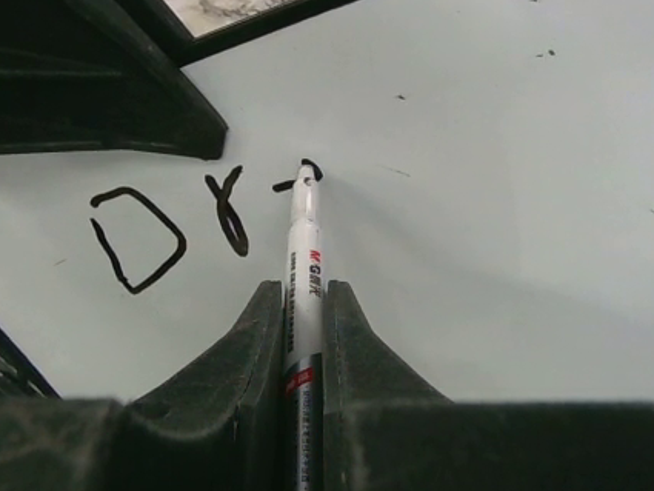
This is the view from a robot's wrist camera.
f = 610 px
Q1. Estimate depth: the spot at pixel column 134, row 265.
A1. The camera is 212 millimetres from the spot at pixel column 134, row 265.

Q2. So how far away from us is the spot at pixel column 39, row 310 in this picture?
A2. Around 228 millimetres.

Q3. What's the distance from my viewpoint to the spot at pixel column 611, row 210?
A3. 186 millimetres or so.

